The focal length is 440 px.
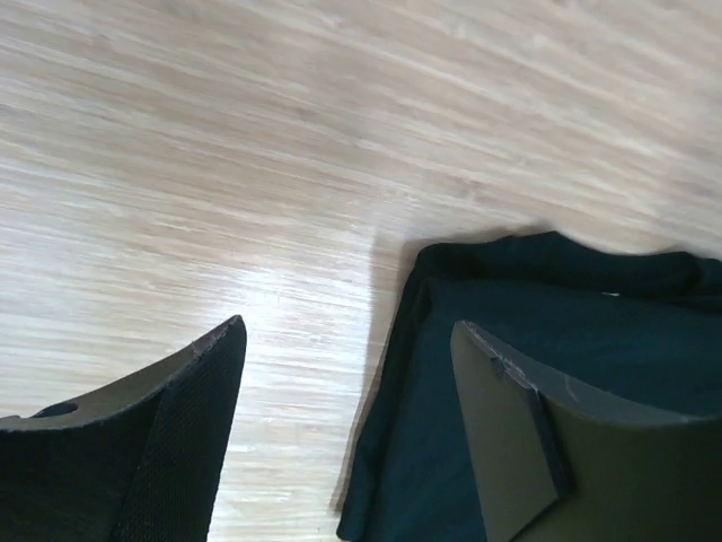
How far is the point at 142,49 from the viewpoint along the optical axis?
0.20 metres

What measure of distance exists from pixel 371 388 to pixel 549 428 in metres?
0.21

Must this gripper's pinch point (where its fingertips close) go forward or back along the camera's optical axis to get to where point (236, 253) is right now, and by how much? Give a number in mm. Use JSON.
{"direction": "forward", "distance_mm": 84}

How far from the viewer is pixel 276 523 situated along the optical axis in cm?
29.4

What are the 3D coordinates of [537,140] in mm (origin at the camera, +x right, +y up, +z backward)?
(103, 78, -258)

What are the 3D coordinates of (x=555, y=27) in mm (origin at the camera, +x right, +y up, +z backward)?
(106, 135, -240)

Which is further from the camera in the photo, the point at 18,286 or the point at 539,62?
the point at 539,62

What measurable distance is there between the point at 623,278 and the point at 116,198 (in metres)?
0.31

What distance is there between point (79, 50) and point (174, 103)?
42mm

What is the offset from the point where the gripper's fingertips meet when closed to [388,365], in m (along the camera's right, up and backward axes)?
(0.020, -0.038, -0.123)

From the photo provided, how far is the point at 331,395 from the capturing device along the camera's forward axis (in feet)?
0.90

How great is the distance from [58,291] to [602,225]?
31.9 centimetres

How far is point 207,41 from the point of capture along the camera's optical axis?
0.659ft

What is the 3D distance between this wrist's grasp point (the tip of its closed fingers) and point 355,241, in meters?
0.10

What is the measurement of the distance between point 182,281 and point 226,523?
0.543 feet

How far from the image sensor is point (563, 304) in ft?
0.86

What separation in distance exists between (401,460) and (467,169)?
0.615 feet

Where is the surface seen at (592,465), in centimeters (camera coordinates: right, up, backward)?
(3.3, -2.8, -6.3)

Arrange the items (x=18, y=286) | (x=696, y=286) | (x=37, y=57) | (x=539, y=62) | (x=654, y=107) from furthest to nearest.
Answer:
1. (x=696, y=286)
2. (x=654, y=107)
3. (x=539, y=62)
4. (x=18, y=286)
5. (x=37, y=57)

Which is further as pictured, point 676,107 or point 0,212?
point 676,107

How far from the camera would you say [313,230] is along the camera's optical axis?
240mm

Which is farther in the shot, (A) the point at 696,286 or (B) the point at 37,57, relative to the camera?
(A) the point at 696,286

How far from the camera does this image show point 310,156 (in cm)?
22.8

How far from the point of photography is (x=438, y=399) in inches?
11.07

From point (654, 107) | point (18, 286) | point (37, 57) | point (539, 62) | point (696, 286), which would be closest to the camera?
point (37, 57)

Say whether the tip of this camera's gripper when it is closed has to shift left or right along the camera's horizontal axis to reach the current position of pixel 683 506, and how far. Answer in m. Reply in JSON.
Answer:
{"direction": "right", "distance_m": 0.041}

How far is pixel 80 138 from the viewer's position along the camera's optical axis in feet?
0.66
